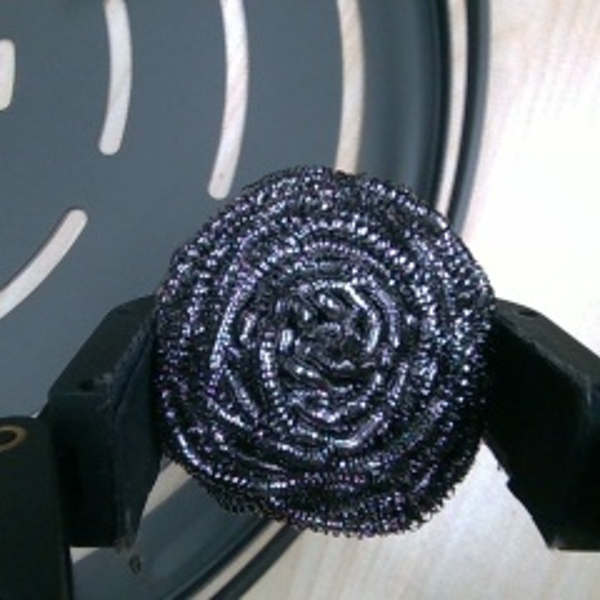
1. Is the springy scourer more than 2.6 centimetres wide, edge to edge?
yes
